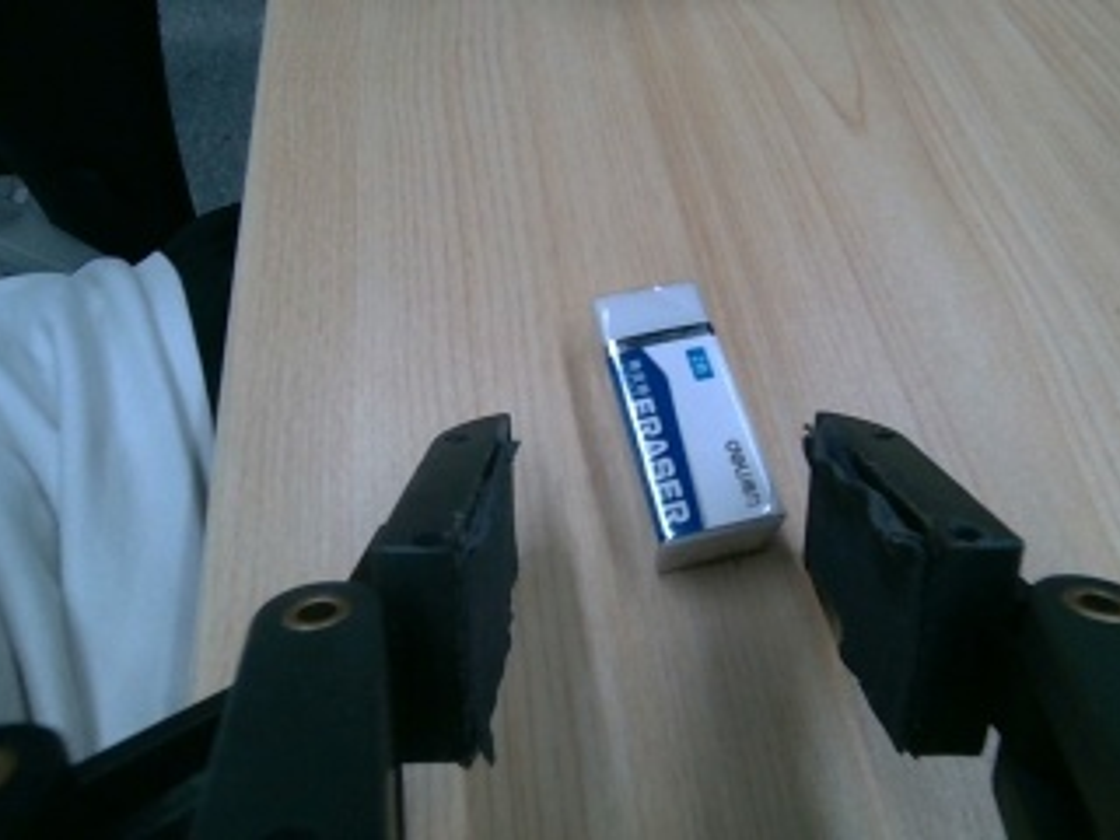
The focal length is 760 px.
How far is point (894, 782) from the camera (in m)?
0.094
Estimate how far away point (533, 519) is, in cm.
11.2
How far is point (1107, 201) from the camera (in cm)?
14.7
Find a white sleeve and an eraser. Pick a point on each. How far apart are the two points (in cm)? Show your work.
White sleeve: pixel (19, 509), depth ≈ 16.6 cm
Eraser: pixel (687, 428), depth ≈ 10.6 cm
Offset in the image plane ≈ 14.1 cm
Depth offset = 16.6 − 10.6 = 6.0 cm
Straight-line distance = √(offset in the image plane² + depth offset²) = √(14.1² + 6.0²) = 15.3 cm
